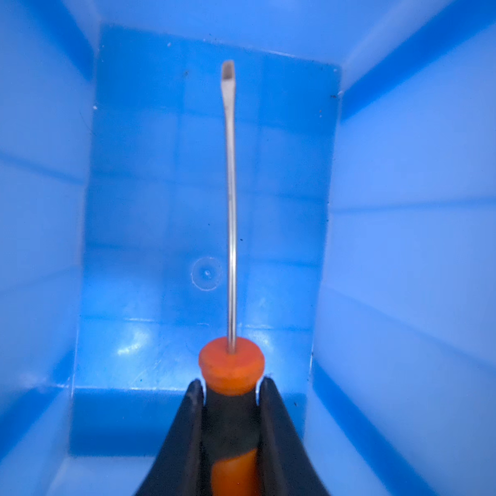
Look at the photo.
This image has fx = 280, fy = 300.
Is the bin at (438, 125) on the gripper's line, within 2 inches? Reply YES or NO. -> NO
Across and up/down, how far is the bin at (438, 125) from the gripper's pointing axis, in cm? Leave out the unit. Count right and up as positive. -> 6.5, 7.9
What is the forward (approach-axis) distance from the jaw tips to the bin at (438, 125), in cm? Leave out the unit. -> 3.0
